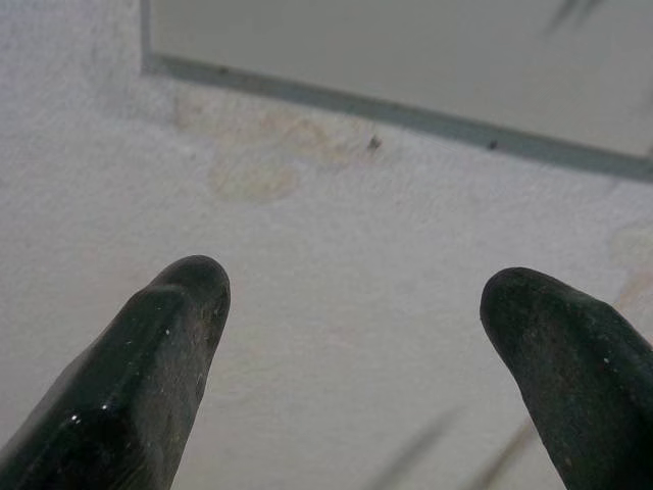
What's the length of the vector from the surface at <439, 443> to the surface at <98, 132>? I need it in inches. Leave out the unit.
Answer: 11.8
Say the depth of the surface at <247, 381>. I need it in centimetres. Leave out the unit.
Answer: 25.0
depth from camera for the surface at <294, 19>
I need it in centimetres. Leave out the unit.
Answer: 14.2
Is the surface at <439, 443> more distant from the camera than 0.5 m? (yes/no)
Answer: No
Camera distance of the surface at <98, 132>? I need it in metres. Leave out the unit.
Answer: 0.158
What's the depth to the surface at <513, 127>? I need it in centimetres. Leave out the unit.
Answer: 17.1
